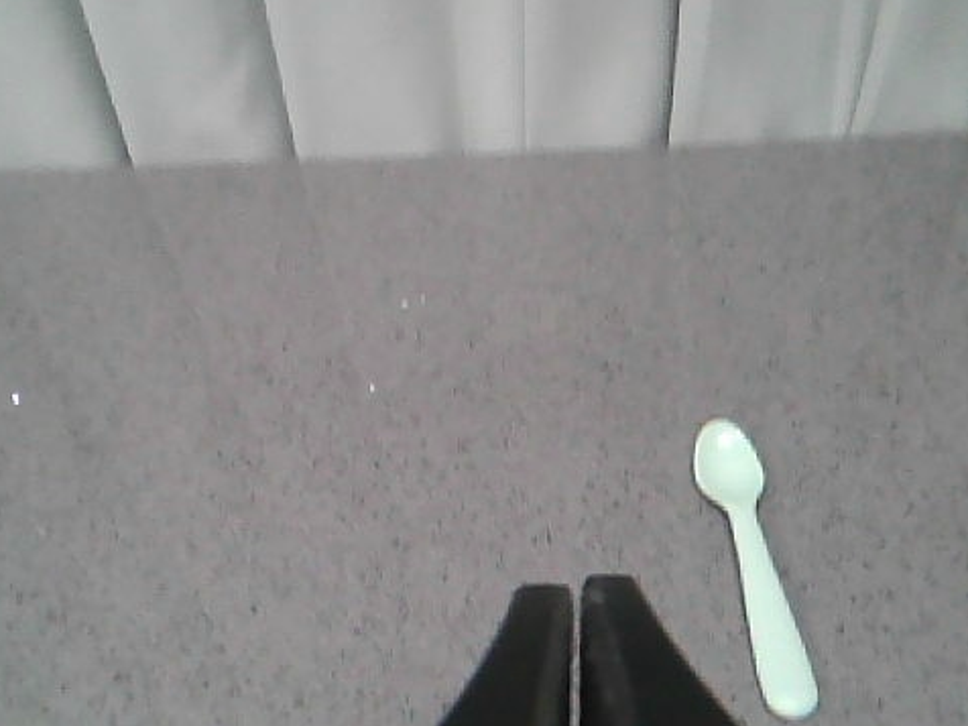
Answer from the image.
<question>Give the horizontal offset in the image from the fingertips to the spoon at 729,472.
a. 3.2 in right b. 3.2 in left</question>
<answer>a</answer>
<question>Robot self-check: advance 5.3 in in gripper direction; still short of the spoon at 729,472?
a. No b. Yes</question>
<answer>b</answer>
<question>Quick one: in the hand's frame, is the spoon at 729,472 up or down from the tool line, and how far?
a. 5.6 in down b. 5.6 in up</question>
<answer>a</answer>
